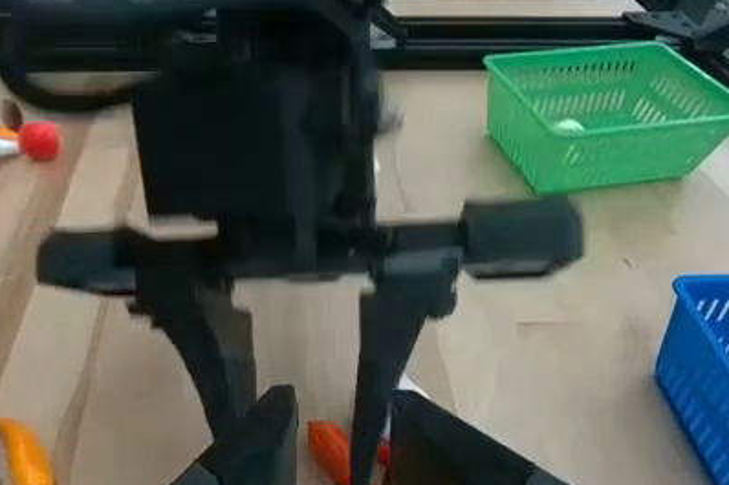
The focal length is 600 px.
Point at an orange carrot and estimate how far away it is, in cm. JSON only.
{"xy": [328, 438], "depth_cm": 27.4}
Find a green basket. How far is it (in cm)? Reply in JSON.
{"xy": [632, 77], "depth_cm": 47.4}
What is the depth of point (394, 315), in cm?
18.8
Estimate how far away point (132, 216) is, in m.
0.40
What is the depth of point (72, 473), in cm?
27.4
